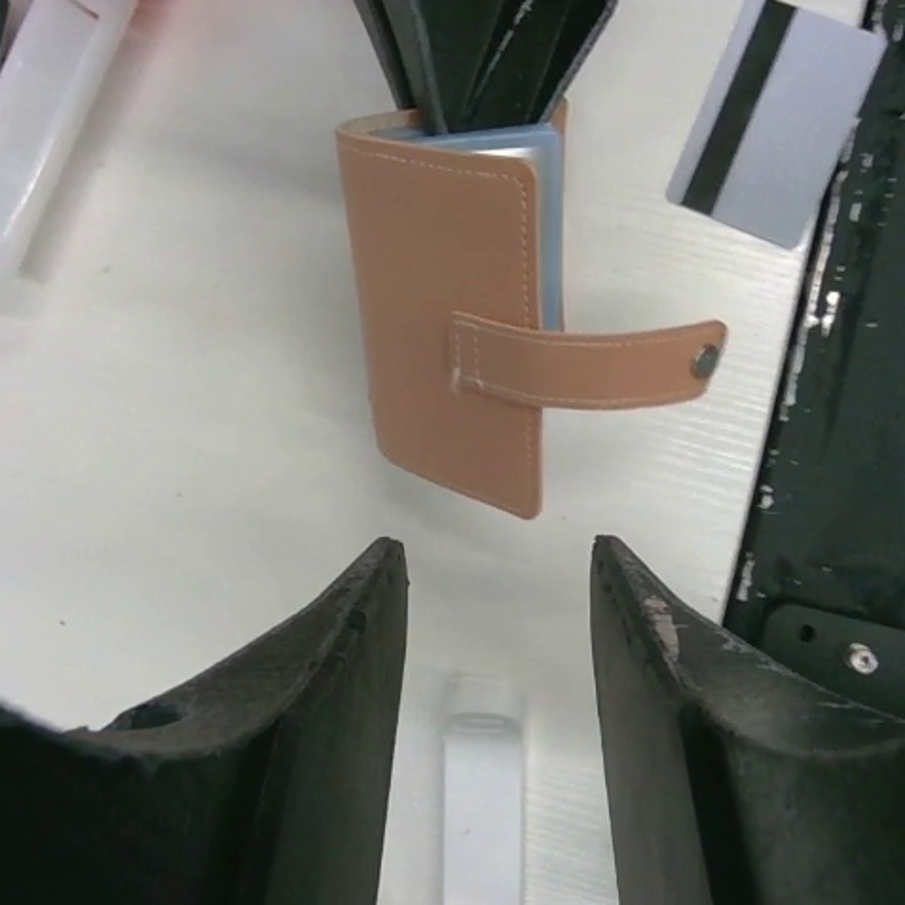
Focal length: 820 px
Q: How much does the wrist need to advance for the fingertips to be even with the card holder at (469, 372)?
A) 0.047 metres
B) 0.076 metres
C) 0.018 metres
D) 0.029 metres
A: B
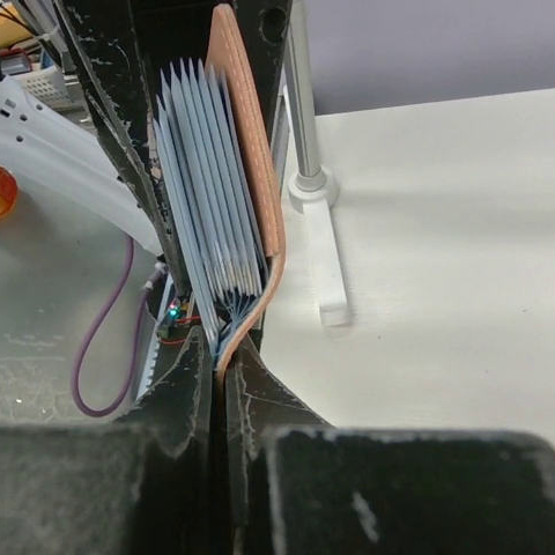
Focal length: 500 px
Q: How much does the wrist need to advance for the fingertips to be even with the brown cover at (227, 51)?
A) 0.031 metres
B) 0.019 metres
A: A
